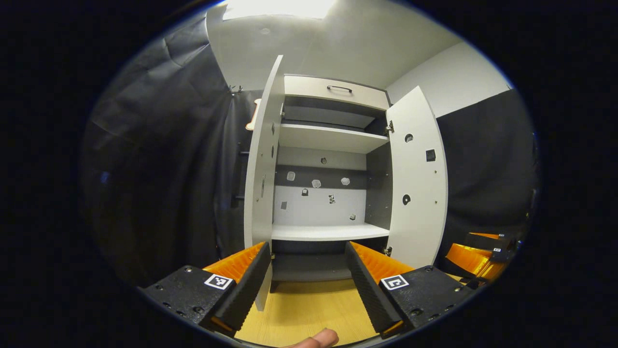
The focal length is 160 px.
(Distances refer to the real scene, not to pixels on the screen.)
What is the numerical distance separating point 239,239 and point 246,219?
0.797 m

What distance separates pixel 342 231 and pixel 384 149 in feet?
1.490

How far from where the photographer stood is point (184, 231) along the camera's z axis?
0.513 m

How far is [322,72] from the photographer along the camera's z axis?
159.9cm

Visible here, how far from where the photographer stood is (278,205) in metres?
0.760

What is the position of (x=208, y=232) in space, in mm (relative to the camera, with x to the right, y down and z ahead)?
(-609, 389, 741)

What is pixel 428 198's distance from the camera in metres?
0.344

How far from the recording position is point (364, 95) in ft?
1.925

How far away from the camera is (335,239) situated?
0.492 metres

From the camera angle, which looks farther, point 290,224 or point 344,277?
point 290,224

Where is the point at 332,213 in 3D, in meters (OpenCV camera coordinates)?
(0.131, 0.230, 0.797)

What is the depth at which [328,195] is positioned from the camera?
0.804m

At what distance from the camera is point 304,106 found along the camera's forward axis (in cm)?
63.9

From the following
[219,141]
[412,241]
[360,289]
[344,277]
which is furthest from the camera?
[219,141]

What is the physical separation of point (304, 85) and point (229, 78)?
45.88 inches

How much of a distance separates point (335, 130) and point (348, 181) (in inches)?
14.25

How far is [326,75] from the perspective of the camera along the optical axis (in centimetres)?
165.0

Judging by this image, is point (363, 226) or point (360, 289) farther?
point (363, 226)

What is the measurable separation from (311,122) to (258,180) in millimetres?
648

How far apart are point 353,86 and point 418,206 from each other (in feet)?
2.093

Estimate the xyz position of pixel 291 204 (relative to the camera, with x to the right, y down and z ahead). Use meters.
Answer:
(-0.087, 0.164, 0.773)

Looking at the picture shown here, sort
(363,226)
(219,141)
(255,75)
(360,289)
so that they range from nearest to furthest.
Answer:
(360,289)
(363,226)
(219,141)
(255,75)

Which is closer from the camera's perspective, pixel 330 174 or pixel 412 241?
pixel 412 241
